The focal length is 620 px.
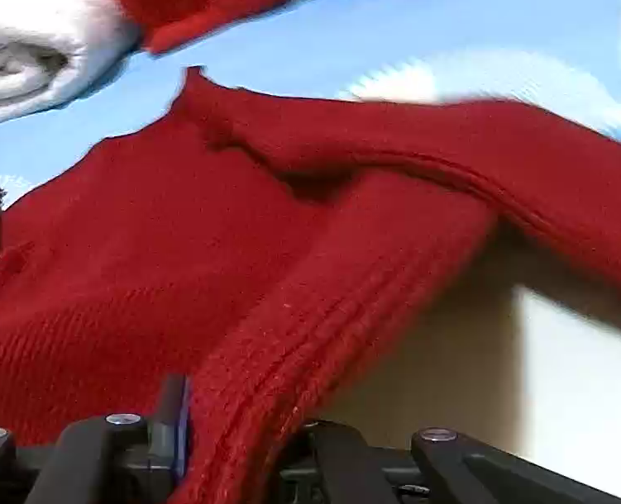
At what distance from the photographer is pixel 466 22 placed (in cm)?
60.4

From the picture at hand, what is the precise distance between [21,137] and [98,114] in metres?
0.166

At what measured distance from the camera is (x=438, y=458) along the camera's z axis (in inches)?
3.45

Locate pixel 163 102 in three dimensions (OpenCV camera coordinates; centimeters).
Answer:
(-18.0, -18.8, 74.2)

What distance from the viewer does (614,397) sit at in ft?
0.830

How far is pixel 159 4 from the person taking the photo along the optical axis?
87.5 centimetres

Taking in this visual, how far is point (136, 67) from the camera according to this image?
891 mm

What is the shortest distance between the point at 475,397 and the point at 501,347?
0.093ft

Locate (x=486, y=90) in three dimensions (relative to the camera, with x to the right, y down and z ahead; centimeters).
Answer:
(15.0, -13.3, 49.5)

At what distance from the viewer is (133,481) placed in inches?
3.59

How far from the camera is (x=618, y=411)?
0.814ft

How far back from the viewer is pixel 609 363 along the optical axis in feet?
0.866

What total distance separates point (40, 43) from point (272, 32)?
386 mm

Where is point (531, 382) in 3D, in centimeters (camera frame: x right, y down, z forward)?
(10.2, 5.9, 26.8)

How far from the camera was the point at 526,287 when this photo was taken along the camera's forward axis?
28.7 cm
